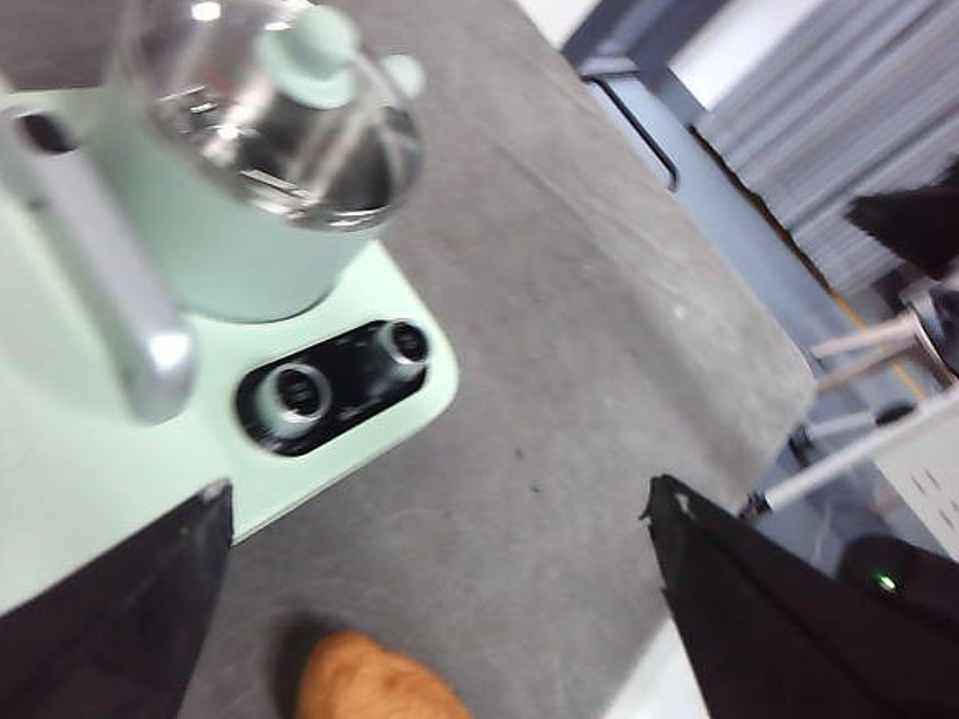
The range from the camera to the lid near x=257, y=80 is 355 millimeters.
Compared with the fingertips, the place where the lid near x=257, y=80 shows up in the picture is higher.
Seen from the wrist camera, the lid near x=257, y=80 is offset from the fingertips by 88 millimeters to the left.
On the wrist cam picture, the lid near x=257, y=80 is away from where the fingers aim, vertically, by 53 millimeters up.
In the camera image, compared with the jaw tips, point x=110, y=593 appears lower.
